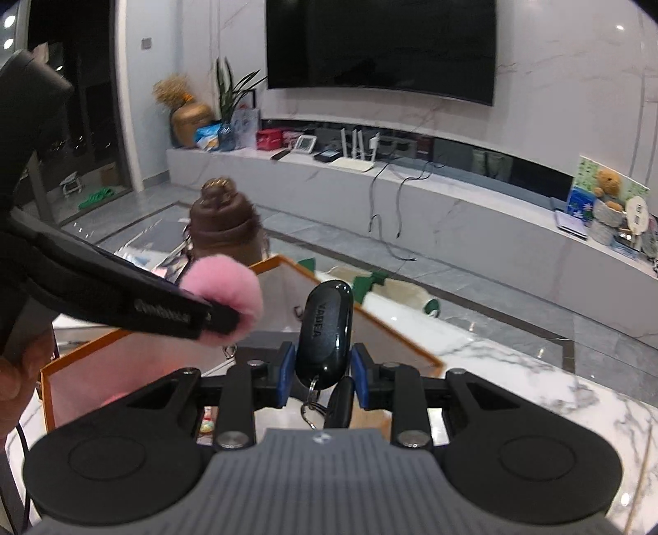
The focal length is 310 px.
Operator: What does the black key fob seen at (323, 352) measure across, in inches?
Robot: About 0.9 inches.
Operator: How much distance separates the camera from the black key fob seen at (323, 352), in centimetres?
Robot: Roughly 13.2 centimetres from the viewpoint.
